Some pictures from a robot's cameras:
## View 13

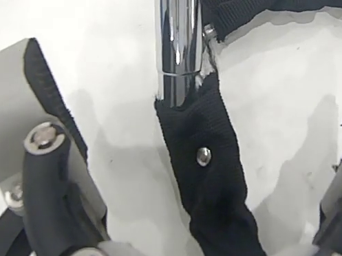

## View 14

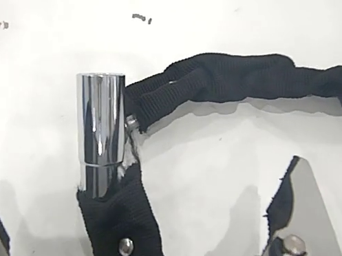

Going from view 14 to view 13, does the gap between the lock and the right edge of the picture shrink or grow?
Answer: shrink
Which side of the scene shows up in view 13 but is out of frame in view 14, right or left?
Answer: left
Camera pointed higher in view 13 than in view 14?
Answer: no
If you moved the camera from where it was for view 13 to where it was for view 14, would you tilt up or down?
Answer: up
